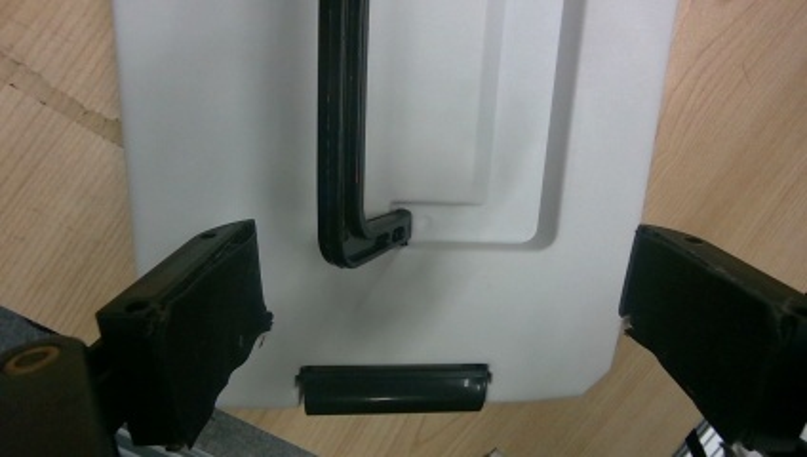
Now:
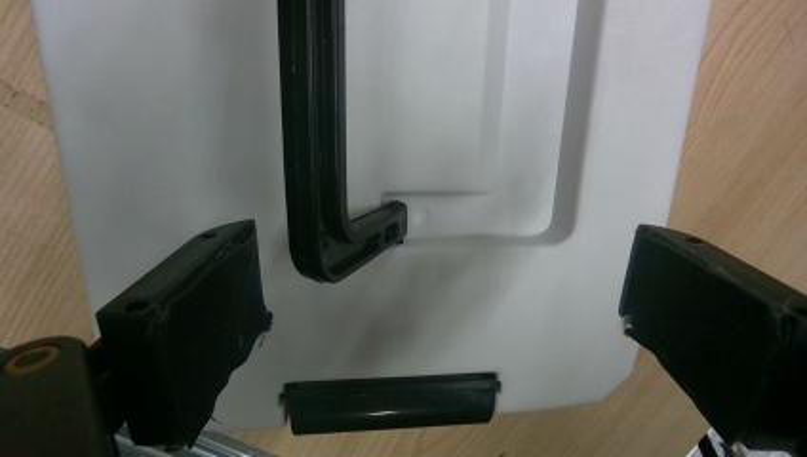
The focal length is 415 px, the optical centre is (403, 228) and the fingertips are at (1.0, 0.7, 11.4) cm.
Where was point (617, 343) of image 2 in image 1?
[597, 342]
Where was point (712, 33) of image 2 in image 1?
[679, 73]
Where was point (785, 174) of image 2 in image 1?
[749, 196]
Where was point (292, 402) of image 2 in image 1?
[306, 384]
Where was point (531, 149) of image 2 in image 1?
[519, 169]
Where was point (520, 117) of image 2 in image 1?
[509, 141]
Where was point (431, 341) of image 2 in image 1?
[430, 333]
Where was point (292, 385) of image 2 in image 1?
[307, 368]
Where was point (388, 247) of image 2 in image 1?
[395, 246]
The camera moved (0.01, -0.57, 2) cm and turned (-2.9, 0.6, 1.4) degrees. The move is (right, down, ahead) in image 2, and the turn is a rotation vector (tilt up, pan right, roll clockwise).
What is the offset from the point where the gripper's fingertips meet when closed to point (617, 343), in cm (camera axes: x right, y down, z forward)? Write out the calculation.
Same point in image 1: (597, 342)
Lens distortion: small
Corrected for the turn = (597, 342) rotated by (2.9, -0.6, -1.4) degrees = (592, 315)
Disparity in y = 315 − 343 = -28 px
Pixels from centre = 315 − 228 = 87 px
Depth = (focal length × move down − pixels from centre × move ahead) ÷ disparity = (415 × (-0.57) − 87 × 2) ÷ (-28) = (-236.55 − 174) ÷ (-28) = -410.55 ÷ (-28) = 14.7 cm
Right of the camera = (x − centre x) × depth ÷ focal length = (617 − 403) × 14.7 ÷ 415 = 7.6 cm
Down from the camera = (y − centre y) × depth ÷ focal length = (343 − 228) × 14.7 ÷ 415 = 4.1 cm
Offset = (right, down, depth) − fingertips = (7.6, 4.1, 14.7) − (1.0, 0.7, 11.4) = (6.6, 3.4, 3.3) cm
Between the fingers? no
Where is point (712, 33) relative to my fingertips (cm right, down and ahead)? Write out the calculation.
Same point in image 1: (679, 73)
Lens distortion: small
Corrected for the turn = (679, 73) rotated by (2.9, -0.6, -1.4) degrees = (674, 43)
Disparity in x = 674 − 712 = -38 px
Pixels from centre = 674 − 403 = 271 px
Depth = (focal length × move right − pixels from centre × move ahead) ÷ disparity = (415 × 0.01 − 271 × 2) ÷ (-38) = (4.15 − 542) ÷ (-38) = -537.85 ÷ (-38) = 14.2 cm
Right of the camera ≈ 10.7 cm
Down from the camera ≈ -6.8 cm
Offset = (right, down, depth) − fingertips = (10.7, -6.8, 14.2) − (1.0, 0.7, 11.4) = (9.7, -7.5, 2.8) cm
Between the fingers? no
